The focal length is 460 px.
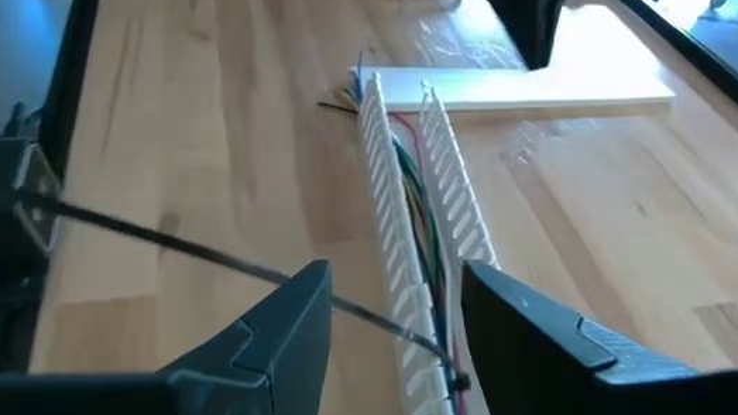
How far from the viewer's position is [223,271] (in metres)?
0.257

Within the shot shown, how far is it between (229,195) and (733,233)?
0.420 metres

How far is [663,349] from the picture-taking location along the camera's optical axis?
30.0 cm

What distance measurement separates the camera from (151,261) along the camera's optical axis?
24.9 centimetres

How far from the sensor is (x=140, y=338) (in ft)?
0.729

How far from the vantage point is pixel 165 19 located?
39.7 centimetres

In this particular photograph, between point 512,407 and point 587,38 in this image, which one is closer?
point 512,407

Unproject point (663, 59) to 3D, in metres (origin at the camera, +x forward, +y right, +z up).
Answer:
(0.612, 0.393, 0.196)

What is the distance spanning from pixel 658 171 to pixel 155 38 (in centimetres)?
46.7

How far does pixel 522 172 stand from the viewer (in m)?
0.381

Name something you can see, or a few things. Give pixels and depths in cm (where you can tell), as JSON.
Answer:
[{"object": "cables", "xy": [431, 259]}, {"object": "channel", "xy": [392, 288], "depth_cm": 27.1}, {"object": "thin black strand", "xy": [161, 232]}]

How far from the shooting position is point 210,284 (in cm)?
25.0

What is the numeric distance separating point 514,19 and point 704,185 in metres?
0.245

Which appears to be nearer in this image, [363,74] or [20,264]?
[20,264]

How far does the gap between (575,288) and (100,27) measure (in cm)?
41.8

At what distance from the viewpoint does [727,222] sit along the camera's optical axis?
40.9cm

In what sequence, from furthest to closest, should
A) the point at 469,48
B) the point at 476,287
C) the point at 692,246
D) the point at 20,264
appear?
the point at 469,48
the point at 692,246
the point at 20,264
the point at 476,287

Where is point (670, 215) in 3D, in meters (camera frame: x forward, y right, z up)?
(0.395, 0.259, -0.007)
